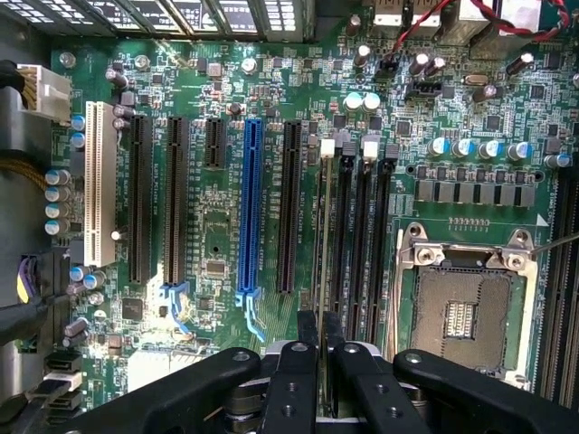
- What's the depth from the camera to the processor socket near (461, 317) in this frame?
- ~7.4 in
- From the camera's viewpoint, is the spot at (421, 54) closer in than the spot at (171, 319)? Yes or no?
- yes
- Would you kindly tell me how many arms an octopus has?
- An octopus has eight arms.
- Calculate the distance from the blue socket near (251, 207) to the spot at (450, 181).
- ~4.1 in
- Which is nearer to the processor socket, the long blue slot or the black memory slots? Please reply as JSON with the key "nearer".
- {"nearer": "black memory slots"}
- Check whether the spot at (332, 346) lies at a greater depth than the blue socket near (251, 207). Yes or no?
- no
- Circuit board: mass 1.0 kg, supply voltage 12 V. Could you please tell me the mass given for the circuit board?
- 1.0 kg
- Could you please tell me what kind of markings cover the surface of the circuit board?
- Fine printed lines and lettering
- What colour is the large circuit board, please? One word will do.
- Green
